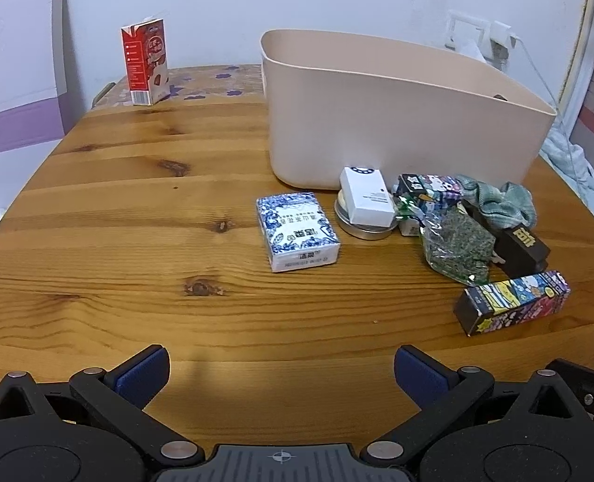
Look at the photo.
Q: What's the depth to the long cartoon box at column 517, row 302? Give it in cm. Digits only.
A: 20.8
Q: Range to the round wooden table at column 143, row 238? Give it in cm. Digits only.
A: 26.1
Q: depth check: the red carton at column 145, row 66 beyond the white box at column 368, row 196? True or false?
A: True.
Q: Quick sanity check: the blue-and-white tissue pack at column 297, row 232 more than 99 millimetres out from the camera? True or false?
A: True.
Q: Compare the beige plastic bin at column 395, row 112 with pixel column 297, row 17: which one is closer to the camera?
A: beige plastic bin at column 395, row 112
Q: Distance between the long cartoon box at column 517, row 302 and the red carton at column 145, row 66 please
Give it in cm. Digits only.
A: 51.5
